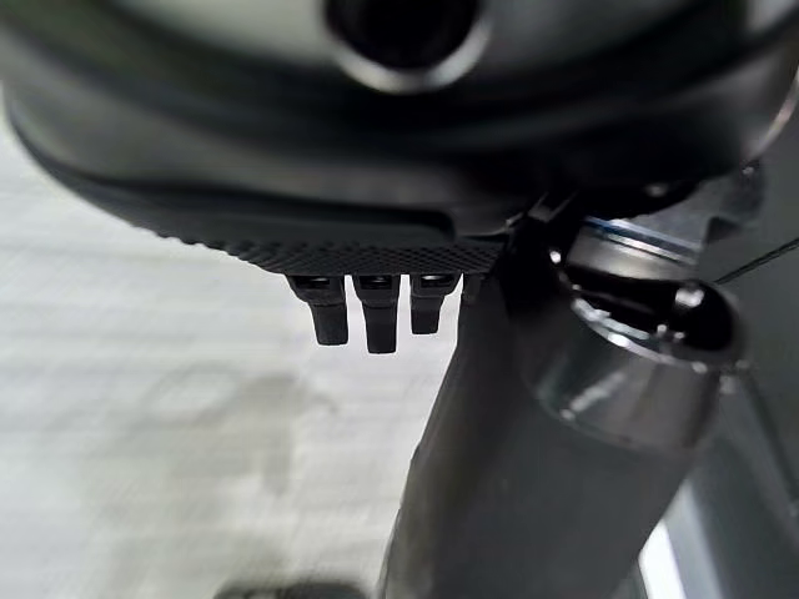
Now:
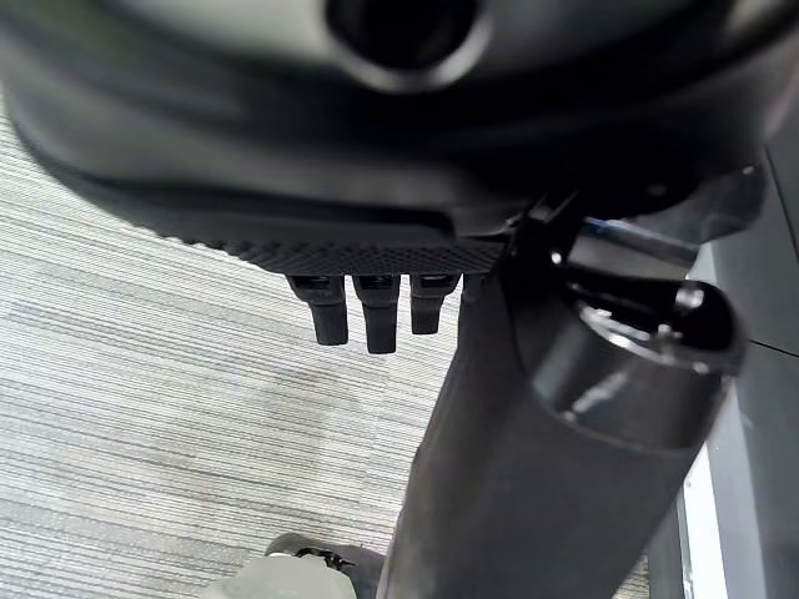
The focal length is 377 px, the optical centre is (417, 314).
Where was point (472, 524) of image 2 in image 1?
on the gripper
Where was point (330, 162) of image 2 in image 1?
on the gripper
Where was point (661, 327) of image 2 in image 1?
on the gripper
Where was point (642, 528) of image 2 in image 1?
on the gripper
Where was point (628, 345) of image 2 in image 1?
on the gripper
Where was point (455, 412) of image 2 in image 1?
on the gripper
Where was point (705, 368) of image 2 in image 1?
on the gripper
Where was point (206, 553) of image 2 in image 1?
out of view
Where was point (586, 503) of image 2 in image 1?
on the gripper
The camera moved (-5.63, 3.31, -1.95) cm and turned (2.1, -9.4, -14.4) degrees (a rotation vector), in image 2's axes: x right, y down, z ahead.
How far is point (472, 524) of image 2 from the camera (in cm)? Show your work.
Same point in image 1: it moves with the camera, so can't triangulate
Depth ~ 7.3 cm
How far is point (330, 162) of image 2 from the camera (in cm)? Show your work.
Same point in image 1: it moves with the camera, so can't triangulate
Depth ~ 5.2 cm
